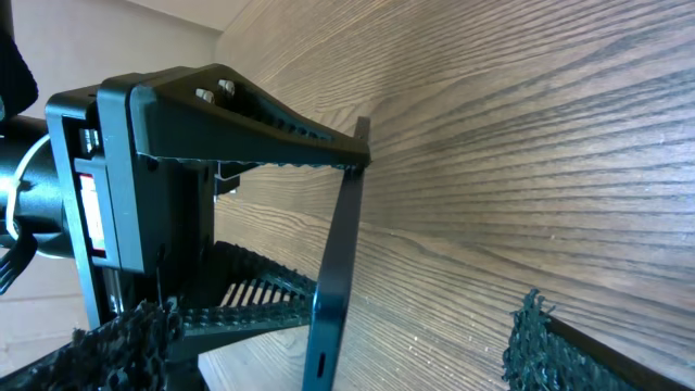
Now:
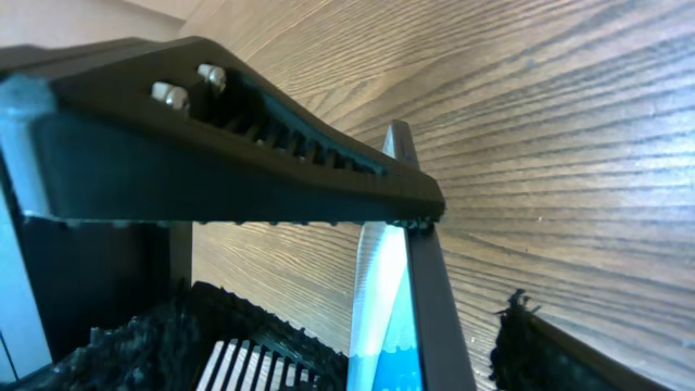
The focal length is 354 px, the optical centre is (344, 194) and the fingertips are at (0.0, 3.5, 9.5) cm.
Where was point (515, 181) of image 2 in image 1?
[529, 200]
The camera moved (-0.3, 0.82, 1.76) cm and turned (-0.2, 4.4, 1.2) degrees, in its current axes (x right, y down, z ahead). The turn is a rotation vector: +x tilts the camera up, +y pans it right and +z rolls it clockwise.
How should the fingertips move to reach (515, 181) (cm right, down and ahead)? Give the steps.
Same point in image 1: (529, 200)
Lens distortion: small
Corrected for the turn = (529, 200) rotated by (0.2, -4.4, -1.2) degrees = (496, 195)
Parallax in x = 496 - 515 = -19 px
Pixels from centre = 496 - 344 = 152 px
Depth = (focal length · move right - pixels from centre · move ahead) / parallax = (354 · (-0.3) - 152 · 1.76) / (-19) = (-106.2 - 267.52) / (-19) = -373.72 / (-19) = 19.7 cm
Right of the camera = (x - centre x) · depth / focal length = (515 - 344) · 19.7 / 354 = 9.5 cm
Down from the camera = (y - centre y) · depth / focal length = (181 - 194) · 19.7 / 354 = -0.7 cm
From the fingertips = (right, down, depth) - fingertips = (9.5, -0.7, 19.7) - (0.0, 3.5, 9.5) = (9.5, -4.2, 10.2) cm
Between the fingers? no
